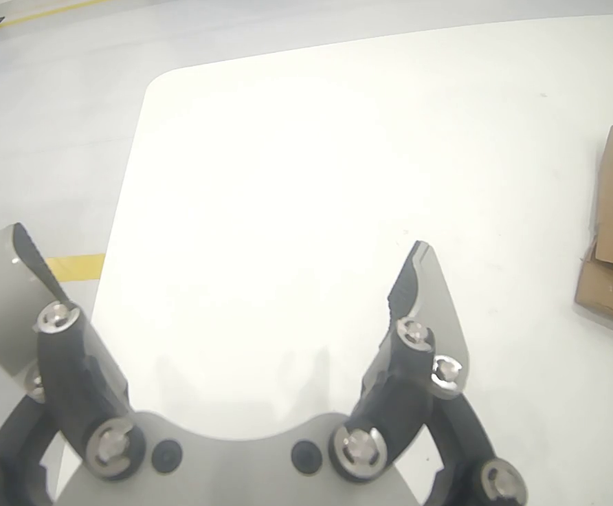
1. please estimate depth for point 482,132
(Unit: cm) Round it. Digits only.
40
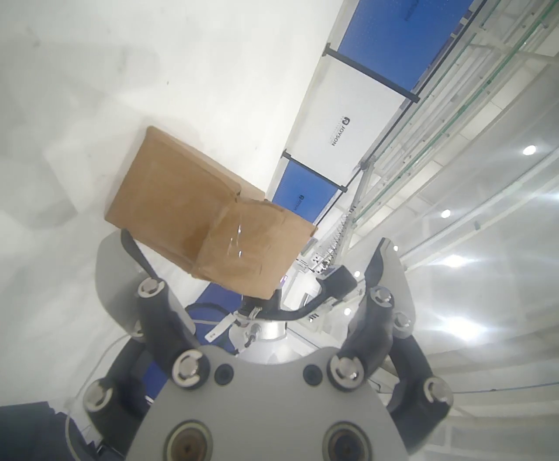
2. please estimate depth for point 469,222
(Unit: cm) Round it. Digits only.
382
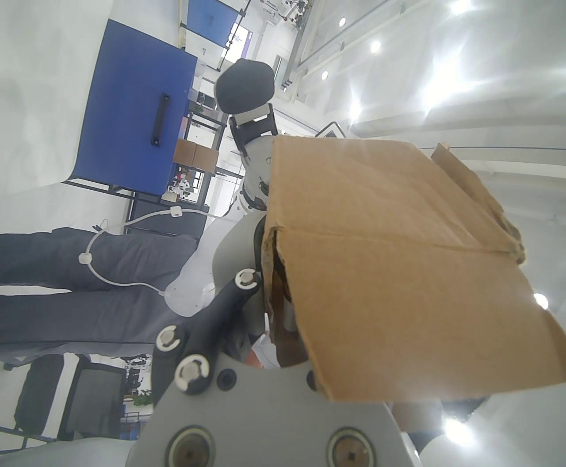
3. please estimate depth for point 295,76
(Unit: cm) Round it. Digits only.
619
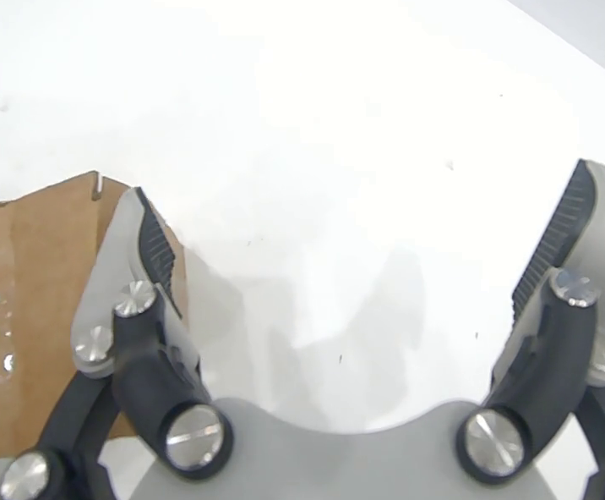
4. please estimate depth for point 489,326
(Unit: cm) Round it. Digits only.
23
